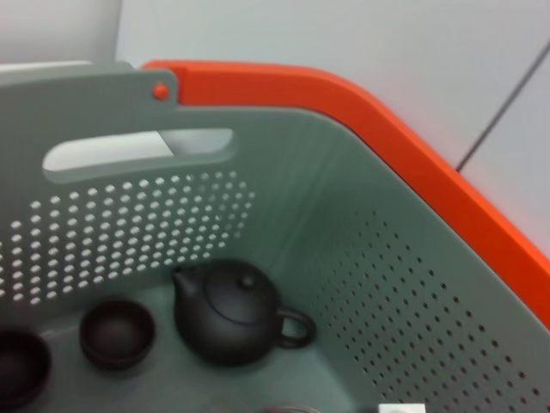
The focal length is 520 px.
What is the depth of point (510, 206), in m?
0.287
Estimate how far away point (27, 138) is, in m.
0.243
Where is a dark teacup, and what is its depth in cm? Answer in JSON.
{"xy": [118, 330], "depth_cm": 35.6}
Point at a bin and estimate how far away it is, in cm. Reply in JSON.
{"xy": [386, 285], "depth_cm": 34.0}
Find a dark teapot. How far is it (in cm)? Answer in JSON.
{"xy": [228, 314], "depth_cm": 35.0}
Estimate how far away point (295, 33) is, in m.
0.389
